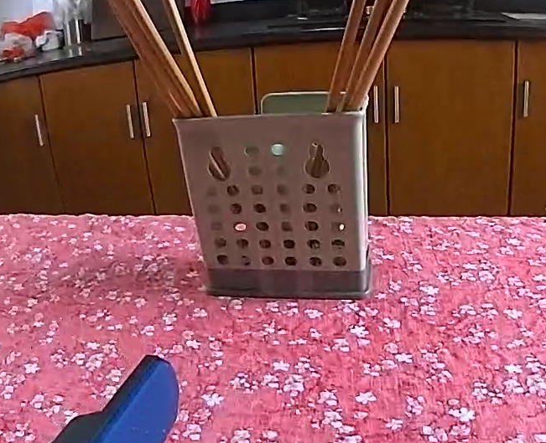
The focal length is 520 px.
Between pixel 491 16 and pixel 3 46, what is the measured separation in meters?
1.944

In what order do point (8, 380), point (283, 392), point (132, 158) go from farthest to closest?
1. point (132, 158)
2. point (8, 380)
3. point (283, 392)

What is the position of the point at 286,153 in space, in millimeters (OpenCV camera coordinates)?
(8, -45, 344)

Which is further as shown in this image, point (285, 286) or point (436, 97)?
point (436, 97)

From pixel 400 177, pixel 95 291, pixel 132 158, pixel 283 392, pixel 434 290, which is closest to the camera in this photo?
pixel 283 392

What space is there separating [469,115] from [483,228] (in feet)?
3.424

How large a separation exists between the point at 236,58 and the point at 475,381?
1.311 m

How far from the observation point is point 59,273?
469 millimetres

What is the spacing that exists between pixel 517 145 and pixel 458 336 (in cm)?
126.2

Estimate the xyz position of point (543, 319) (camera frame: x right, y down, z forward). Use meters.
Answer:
(0.187, 0.071, 0.323)

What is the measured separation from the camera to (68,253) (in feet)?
1.659

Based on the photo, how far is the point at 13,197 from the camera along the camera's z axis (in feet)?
5.893

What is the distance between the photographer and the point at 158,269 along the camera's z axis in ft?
1.508

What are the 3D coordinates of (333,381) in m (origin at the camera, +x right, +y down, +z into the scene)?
(0.034, 0.097, 0.302)

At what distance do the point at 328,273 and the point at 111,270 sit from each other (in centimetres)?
21.0

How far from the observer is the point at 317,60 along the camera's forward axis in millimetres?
1404

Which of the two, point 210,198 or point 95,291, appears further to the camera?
point 95,291

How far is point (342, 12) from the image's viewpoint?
5.123 ft

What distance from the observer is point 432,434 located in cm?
25.0

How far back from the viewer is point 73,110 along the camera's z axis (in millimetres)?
1599

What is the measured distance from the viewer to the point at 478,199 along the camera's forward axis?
1.489 meters

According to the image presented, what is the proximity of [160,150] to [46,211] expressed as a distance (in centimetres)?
55.6

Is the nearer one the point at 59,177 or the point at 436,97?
the point at 436,97
